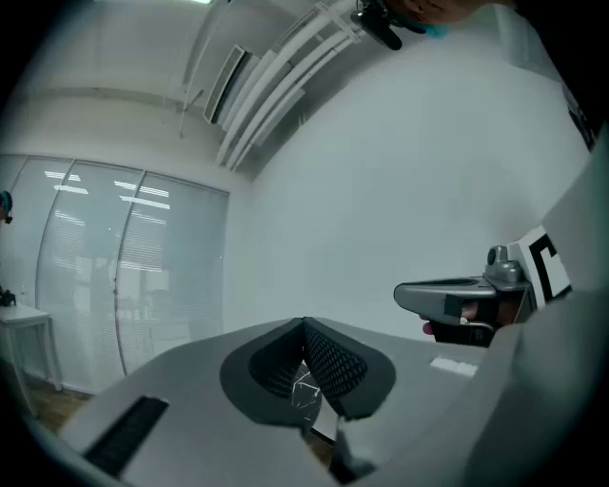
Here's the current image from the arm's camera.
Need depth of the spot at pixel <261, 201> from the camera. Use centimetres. 158.6 cm from the camera.
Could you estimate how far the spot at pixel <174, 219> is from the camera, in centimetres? That's 121.1 cm.
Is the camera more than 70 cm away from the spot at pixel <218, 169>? yes
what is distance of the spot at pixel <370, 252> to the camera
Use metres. It's roughly 0.614 m from the lens.
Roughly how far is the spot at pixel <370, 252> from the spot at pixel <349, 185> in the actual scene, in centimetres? Around 39.2 cm.
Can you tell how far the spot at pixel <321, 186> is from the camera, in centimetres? 90.8 cm, roughly.
